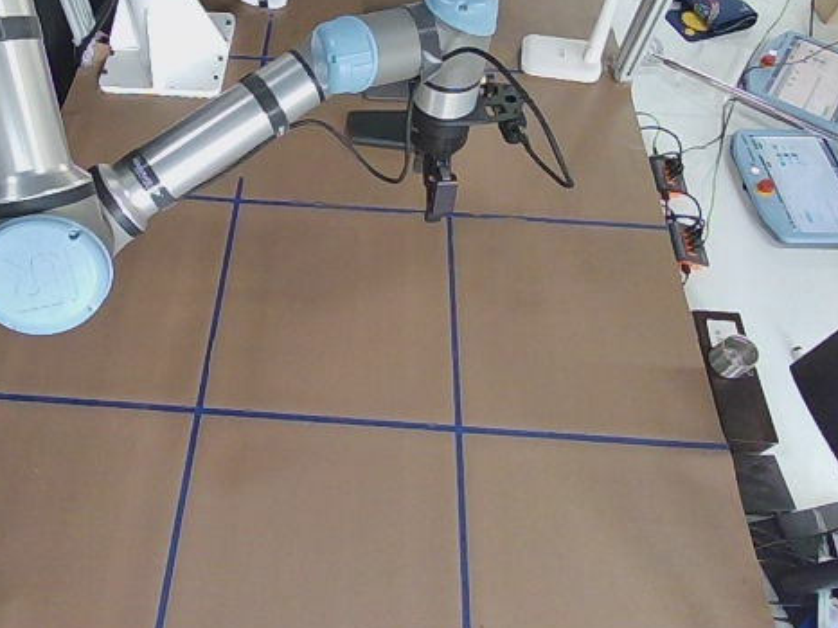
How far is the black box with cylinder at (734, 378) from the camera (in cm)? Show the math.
Real span ~ 22.3 cm
Opposite edges: (720, 312), (749, 444)
Span in the image = sqrt((749 - 720)**2 + (444 - 312)**2) = 135 px
Focal length ~ 660 px
Distance = focal length * real span / span in the image = 660 * 22.3 / 135 = 109.0 cm
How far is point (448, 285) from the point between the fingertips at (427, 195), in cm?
27.4
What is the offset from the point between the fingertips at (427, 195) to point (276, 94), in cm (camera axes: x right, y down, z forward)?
-20.0, -11.0, -15.6
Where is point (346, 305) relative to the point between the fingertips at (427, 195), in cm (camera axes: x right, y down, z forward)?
-10.7, 17.7, 19.5
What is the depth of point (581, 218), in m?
1.232
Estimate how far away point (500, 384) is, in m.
1.048
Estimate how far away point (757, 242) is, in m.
1.328
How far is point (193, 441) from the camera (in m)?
0.998
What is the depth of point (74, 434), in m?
1.002
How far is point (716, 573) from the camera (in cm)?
89.2
